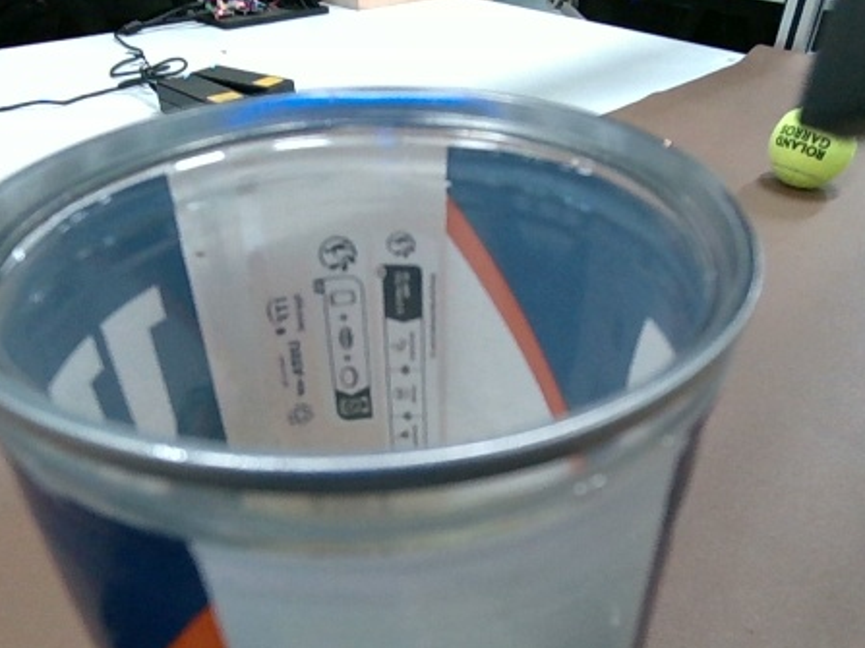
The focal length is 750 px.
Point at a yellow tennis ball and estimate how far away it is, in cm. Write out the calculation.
Location: (805, 155)
Edge pixels: (771, 135), (841, 172)
Size in pixels = √((841 − 771)² + (172 − 135)²) = 79 px
Physical size ≈ 6.7 cm
Depth = focal length × physical size ÷ size in pixels = 750 × 6.7 ÷ 79 = 63.6 cm
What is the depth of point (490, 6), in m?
1.31
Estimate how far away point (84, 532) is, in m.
0.07
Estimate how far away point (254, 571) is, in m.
0.07
